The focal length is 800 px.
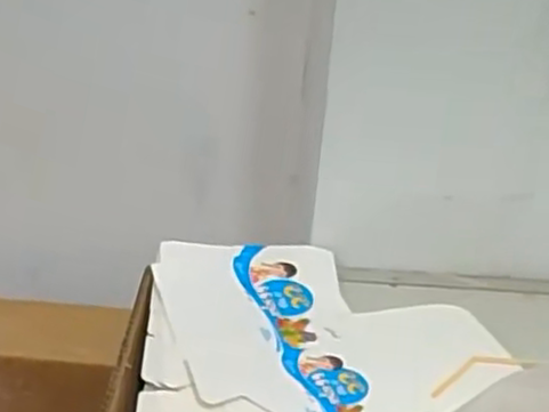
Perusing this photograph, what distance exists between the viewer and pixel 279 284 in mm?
722

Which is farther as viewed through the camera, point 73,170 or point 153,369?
point 73,170

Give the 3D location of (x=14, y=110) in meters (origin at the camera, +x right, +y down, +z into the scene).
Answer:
(-0.351, -0.129, 1.054)

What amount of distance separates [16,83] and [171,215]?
26.9 centimetres

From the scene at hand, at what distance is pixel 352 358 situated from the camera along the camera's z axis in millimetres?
639

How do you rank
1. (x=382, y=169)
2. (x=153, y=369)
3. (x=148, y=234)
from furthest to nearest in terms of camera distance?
(x=148, y=234)
(x=382, y=169)
(x=153, y=369)

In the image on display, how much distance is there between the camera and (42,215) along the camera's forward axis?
1105 millimetres

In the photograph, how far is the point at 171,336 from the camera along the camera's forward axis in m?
0.64

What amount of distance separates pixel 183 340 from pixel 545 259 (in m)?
0.44

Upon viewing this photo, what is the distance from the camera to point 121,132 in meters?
1.08

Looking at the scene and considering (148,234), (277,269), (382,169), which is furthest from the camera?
(148,234)

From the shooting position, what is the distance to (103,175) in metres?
1.09

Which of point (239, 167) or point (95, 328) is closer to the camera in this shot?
point (95, 328)

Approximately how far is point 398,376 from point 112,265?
571 mm

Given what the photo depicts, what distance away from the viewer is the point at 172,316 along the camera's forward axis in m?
0.67

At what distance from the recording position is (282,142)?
97.4 centimetres

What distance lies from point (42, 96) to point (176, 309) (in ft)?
1.62

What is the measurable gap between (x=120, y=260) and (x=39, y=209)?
0.14 metres

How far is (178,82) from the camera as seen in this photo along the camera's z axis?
1.04m

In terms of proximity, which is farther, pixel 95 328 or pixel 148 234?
pixel 148 234

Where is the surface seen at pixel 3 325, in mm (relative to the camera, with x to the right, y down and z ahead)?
(-308, 136, 879)

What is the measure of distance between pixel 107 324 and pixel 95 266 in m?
0.23

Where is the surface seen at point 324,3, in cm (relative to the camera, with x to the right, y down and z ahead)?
(5.2, -21.8, 88.1)
